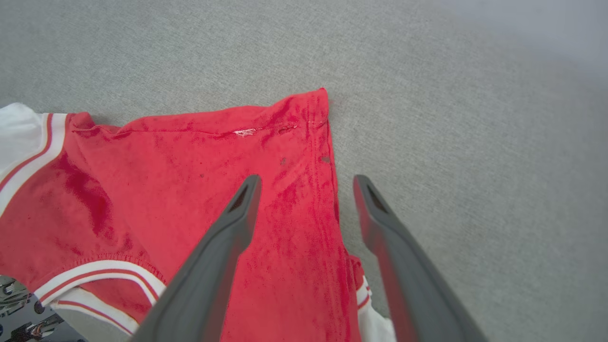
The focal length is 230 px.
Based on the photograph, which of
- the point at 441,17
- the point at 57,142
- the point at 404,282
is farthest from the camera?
the point at 441,17

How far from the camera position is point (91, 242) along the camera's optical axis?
201 millimetres

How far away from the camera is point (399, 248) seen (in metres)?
0.07

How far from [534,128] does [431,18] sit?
0.518ft

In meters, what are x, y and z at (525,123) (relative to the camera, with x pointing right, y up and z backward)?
(0.219, 0.044, -0.221)

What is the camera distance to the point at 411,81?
0.23 meters

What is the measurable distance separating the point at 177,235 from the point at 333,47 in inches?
9.09

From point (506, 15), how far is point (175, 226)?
1.360 ft

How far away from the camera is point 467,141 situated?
21.4 centimetres

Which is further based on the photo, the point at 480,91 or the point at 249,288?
the point at 480,91

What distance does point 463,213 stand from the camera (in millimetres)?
199

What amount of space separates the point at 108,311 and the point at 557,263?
39.7 cm

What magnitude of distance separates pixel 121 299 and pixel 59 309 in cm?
7.0

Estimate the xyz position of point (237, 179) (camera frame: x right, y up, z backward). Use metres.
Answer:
(-0.058, -0.010, -0.205)

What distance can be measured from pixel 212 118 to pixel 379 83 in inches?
6.45

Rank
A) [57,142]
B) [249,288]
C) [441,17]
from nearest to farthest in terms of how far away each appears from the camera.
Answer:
[249,288] < [57,142] < [441,17]

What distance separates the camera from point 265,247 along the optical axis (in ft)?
0.62

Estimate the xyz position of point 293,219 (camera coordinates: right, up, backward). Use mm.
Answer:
(-8, -43, -195)

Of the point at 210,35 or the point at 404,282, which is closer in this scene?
the point at 404,282

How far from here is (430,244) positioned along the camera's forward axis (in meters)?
0.19

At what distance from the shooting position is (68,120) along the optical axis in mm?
211

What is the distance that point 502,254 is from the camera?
0.631 feet

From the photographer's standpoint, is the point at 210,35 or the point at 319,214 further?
the point at 210,35
